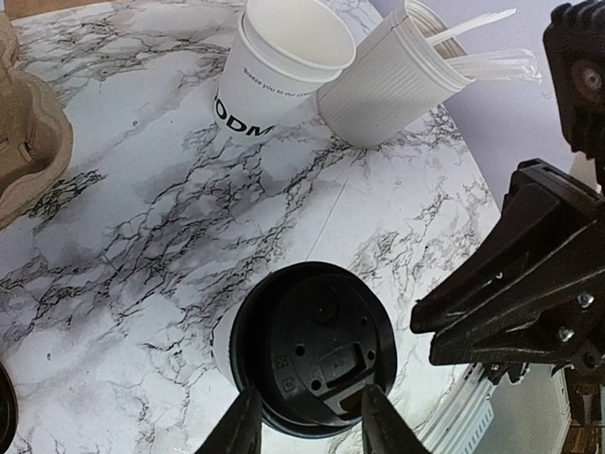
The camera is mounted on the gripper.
Which object has the greater depth, point column 344, row 200 or the ribbed white tumbler seen at column 392, row 79?

point column 344, row 200

Which object has the greater depth, point column 341, row 173 or point column 544, row 274?

point column 341, row 173

Which object has the greater depth, point column 209, row 245 or point column 512, row 240?

point column 209, row 245

Which object has the greater depth, point column 269, row 322 or point column 389, row 422?

point column 269, row 322

Please compute the straight-line distance between point column 209, row 245 and the ribbed white tumbler seen at column 392, row 79. Give it in centimetres. A rough figure will do. Leave out the unit.

22

